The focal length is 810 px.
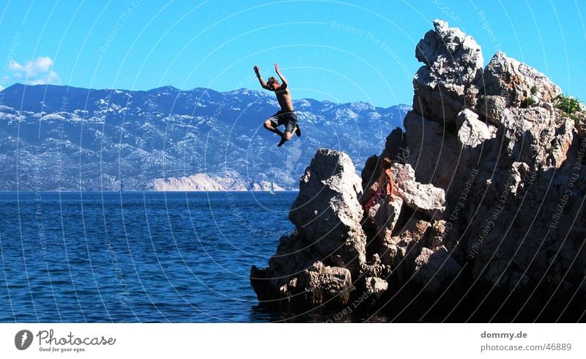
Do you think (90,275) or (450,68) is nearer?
(450,68)

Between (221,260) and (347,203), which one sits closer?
(347,203)

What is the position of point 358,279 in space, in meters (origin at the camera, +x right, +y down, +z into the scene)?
(3.11, 4.74, 38.41)

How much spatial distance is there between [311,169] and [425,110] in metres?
7.54

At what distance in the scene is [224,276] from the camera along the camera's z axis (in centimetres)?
5556

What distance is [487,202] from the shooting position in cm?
3834

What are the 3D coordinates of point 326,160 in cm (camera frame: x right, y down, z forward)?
(165, -93, 4019)

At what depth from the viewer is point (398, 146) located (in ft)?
146

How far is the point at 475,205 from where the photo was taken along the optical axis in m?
39.1

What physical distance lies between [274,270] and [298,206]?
141 inches

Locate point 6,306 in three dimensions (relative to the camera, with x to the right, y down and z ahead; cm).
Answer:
(-1552, 688, 4384)

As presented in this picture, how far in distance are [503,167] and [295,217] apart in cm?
1025

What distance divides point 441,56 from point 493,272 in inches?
518

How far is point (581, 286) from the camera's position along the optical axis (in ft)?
110

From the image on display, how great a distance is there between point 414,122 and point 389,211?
21.7ft

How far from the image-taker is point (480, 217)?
126 ft

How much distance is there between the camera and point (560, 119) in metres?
39.6

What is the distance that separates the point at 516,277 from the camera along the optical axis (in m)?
35.4

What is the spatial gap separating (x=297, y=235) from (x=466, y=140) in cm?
964

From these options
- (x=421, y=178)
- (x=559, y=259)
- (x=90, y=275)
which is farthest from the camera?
(x=90, y=275)

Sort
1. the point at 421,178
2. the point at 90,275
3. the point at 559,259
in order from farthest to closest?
the point at 90,275 > the point at 421,178 > the point at 559,259

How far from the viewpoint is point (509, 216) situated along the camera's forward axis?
122 feet

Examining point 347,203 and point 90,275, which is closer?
point 347,203
